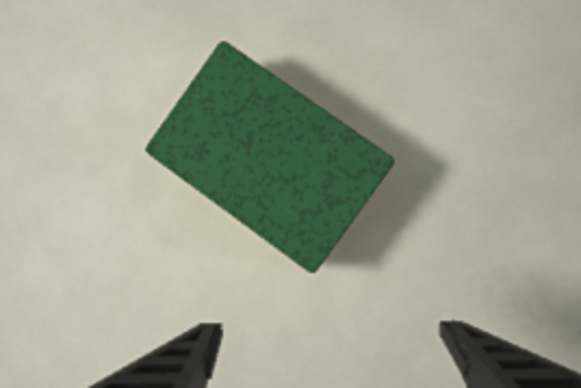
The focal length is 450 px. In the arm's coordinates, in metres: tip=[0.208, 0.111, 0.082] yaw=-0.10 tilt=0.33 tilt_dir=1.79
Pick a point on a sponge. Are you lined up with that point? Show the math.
Sponge: pixel (269, 157)
Spot straight below the gripper: (336, 270)
Offset right in the picture ≈ -0.030 m
Offset up in the picture ≈ 0.056 m
Picture right, in the arm's axes = (cos(yaw), sin(yaw)) = (cos(-0.10), sin(-0.10)) = (0.995, -0.100)
Picture up, in the arm's axes = (-sin(yaw), cos(yaw)) = (0.100, 0.995)
Move = offset right × picture right + offset up × picture up = -0.030 × (0.995, -0.100) + 0.056 × (0.100, 0.995) = (-0.024, 0.059) m
New position = tip + move = (0.208, 0.111) + (-0.024, 0.059) = (0.184, 0.170) m
Distance to move = √((-0.024)² + 0.059²) = 0.064 m
Lined up (within 0.02 m)? 0.064 ≥ 0.02, so no
